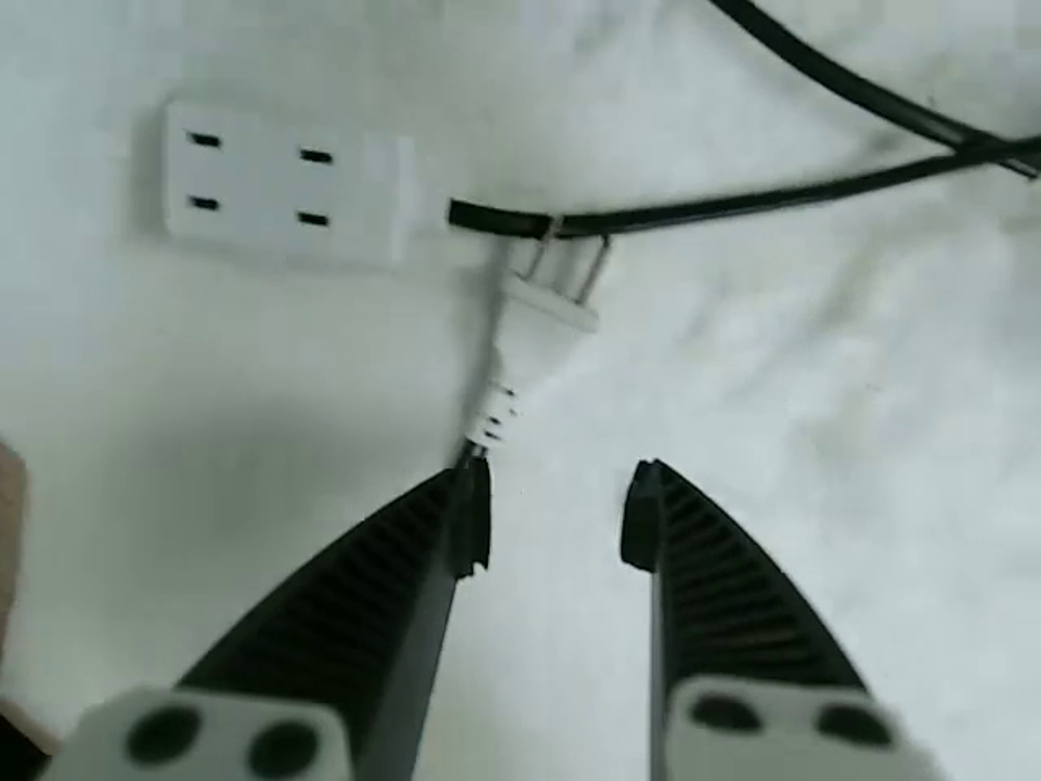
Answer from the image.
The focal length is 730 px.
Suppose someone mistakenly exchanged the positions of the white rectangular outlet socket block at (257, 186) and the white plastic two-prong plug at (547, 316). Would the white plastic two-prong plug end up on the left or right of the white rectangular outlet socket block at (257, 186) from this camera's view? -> left
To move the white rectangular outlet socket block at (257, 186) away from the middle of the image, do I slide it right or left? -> left
